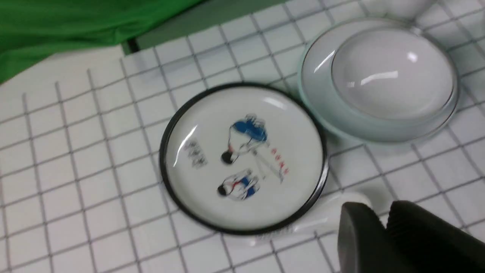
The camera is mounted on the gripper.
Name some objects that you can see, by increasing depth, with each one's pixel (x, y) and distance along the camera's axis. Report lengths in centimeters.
- white plate with black rim: [237, 159]; 39.6 cm
- white bowl: [394, 74]; 40.9 cm
- white bowl: [317, 90]; 41.2 cm
- green cloth: [31, 31]; 44.8 cm

